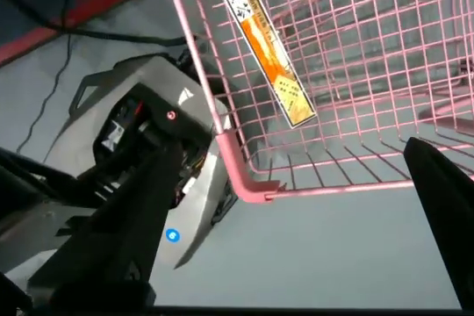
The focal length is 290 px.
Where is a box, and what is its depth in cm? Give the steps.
Location: (273, 64)
Edge pixels: (258, 64), (285, 51)
Size in pixels = √((285 − 258)² + (64 − 51)²) = 30 px
Real size ≈ 3.9 cm
Depth = focal length × real size / size in pixels = 290 × 3.9 / 30 = 37.7 cm
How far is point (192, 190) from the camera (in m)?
0.93
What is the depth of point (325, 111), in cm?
95.5
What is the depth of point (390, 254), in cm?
111.4
